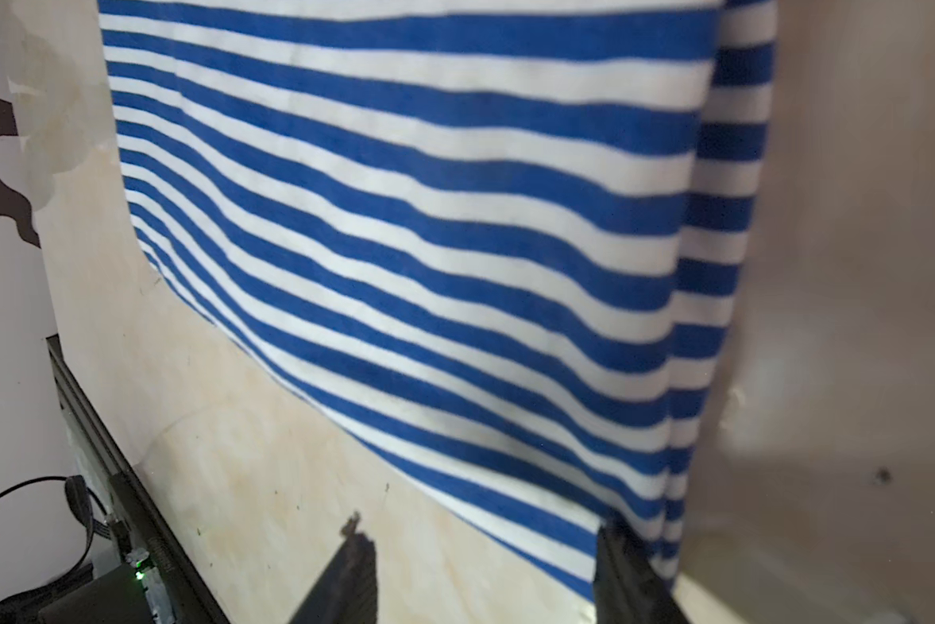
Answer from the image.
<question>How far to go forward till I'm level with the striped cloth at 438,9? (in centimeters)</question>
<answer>2.8 centimeters along the approach axis.</answer>
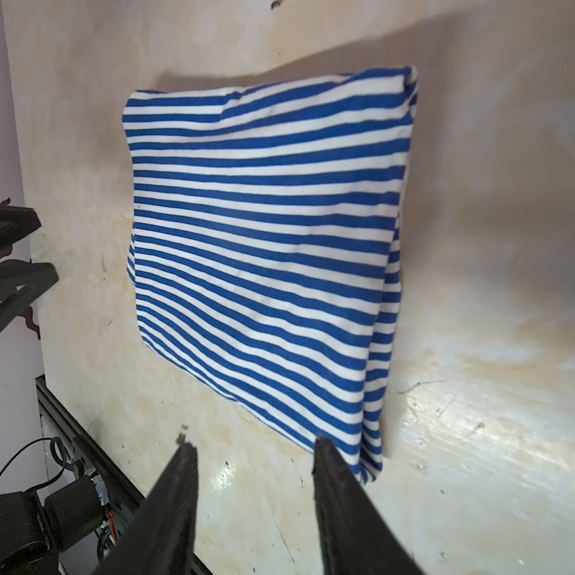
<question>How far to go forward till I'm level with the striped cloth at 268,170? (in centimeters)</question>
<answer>11.0 centimeters along the approach axis.</answer>
